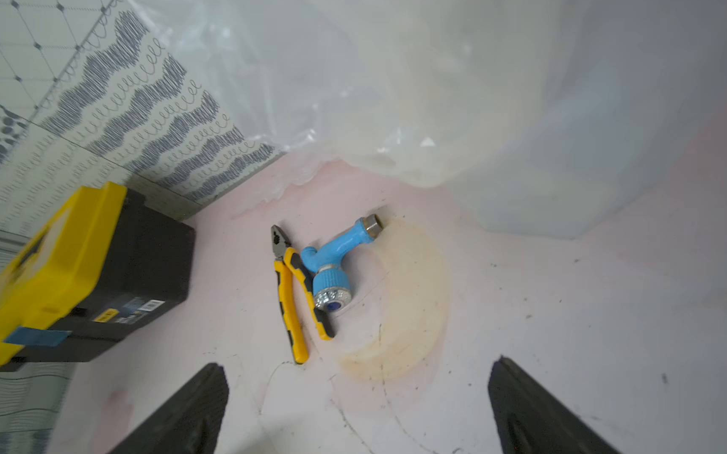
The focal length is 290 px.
the blue nozzle at pixel x=330, y=267 range from camera (inches):
11.8
direct distance point x=648, y=382–the blue nozzle at pixel x=330, y=267 (inches):
9.5
point x=45, y=75 z distance from camera (inches):
13.9
point x=426, y=427 distance to camera (inches):
9.0
point x=378, y=369 z-depth (inches):
10.4
estimated depth of point x=648, y=382 (inches):
7.0
extra depth of point x=82, y=161 over point x=394, y=343 (inches):
8.2
point x=126, y=342 distance from viewpoint (inches):
20.7
